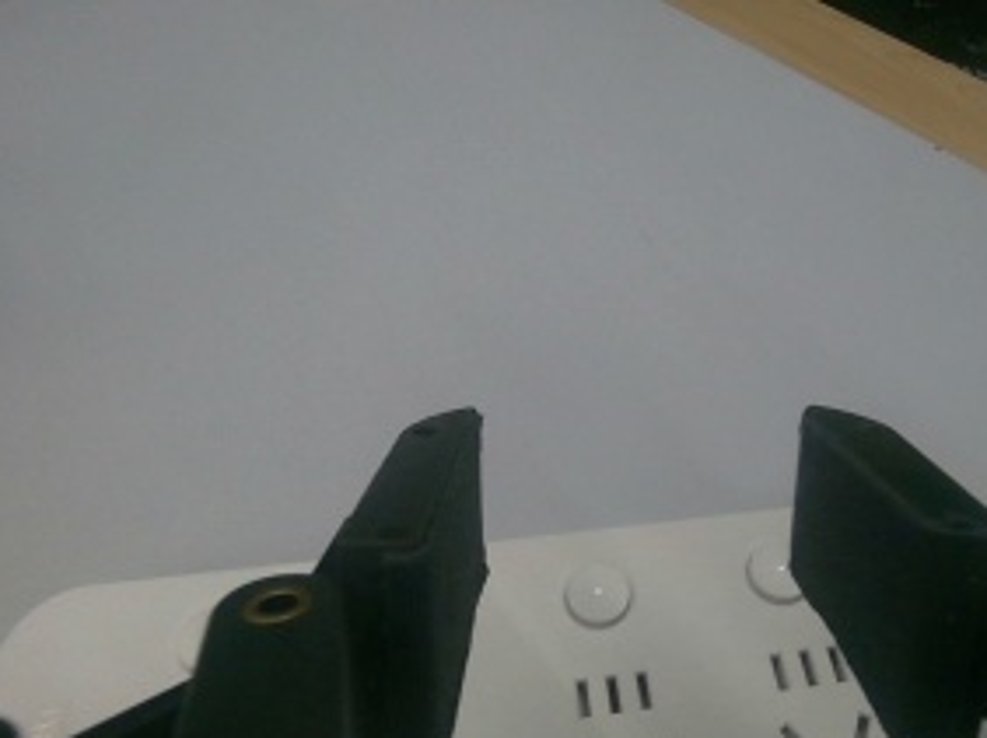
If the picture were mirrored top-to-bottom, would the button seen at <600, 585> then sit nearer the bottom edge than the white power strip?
yes
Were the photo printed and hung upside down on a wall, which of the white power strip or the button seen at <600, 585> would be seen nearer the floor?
the button
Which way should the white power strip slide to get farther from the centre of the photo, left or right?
right
